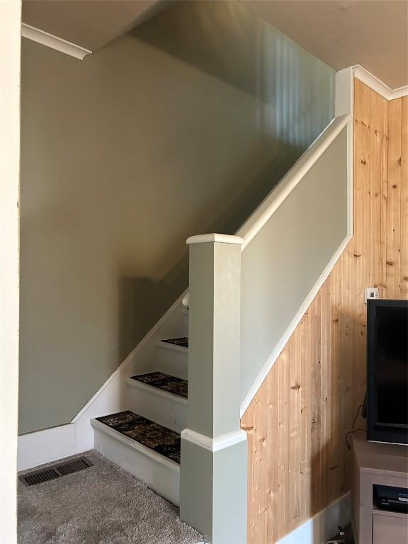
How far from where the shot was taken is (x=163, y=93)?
2586 millimetres

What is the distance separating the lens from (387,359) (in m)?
1.83

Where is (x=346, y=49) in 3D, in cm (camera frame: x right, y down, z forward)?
(69, -107, 197)

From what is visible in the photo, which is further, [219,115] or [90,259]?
[219,115]

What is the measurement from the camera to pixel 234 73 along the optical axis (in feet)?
10.1

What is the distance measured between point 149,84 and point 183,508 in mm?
2272

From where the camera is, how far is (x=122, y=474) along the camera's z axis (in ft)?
6.14

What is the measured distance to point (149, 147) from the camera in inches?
98.5

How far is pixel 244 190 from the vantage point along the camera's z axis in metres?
3.16

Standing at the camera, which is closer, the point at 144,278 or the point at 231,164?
the point at 144,278

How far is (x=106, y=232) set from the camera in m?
2.28

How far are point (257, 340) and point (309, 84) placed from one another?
2924mm

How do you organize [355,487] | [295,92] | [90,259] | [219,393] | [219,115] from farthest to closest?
[295,92] > [219,115] > [90,259] > [355,487] > [219,393]

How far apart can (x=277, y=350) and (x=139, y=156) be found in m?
1.44

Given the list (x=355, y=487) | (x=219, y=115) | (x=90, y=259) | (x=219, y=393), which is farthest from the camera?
(x=219, y=115)

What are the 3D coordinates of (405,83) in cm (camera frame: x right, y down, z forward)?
(113, -106, 229)

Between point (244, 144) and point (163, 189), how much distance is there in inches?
36.6

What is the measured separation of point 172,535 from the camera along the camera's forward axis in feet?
4.68

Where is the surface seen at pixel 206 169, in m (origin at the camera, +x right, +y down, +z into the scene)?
(0.02, -0.72, 2.87)

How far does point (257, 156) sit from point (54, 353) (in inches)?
84.5

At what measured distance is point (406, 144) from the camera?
7.75 feet

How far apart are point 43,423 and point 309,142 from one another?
10.2 ft

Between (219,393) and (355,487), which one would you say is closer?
(219,393)
